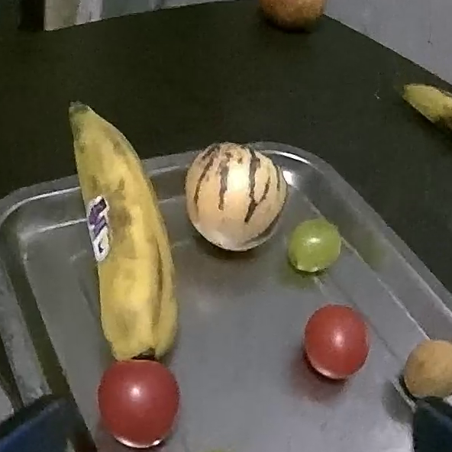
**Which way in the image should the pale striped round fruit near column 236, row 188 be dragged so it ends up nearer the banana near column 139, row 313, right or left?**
left

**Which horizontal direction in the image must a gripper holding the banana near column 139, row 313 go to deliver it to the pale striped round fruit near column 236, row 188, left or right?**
right

